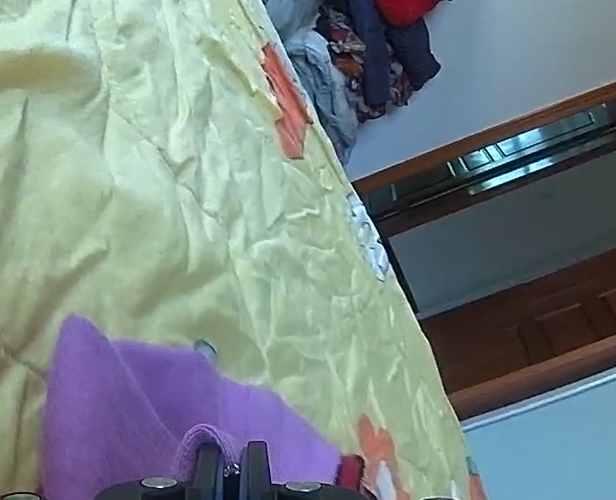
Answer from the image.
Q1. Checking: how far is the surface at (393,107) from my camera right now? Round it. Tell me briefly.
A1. 93 inches.

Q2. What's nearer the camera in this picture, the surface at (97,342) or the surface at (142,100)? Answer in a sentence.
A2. The nearer one is the surface at (97,342).

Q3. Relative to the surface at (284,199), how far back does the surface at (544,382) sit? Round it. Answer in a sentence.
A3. It's 43 inches farther away.

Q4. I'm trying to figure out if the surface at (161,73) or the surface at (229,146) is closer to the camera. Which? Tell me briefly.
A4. The surface at (161,73).

